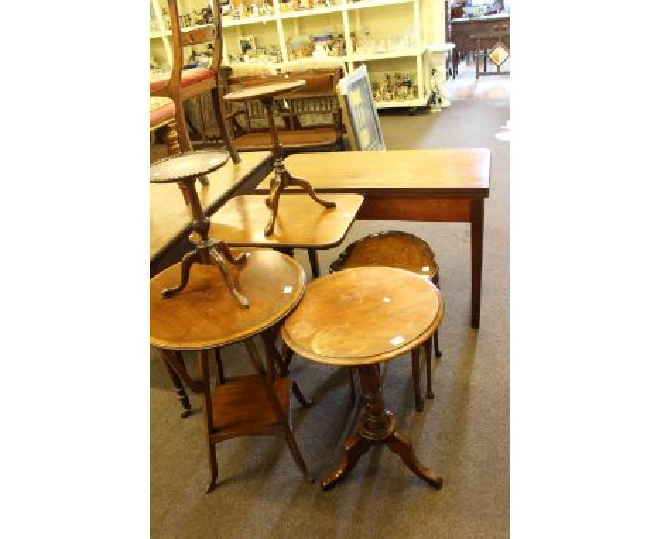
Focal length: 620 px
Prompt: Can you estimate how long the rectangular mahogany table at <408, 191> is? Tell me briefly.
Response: About 3.0 ft.

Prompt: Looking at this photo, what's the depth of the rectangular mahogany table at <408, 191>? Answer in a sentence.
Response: I'd say 8.9 ft.

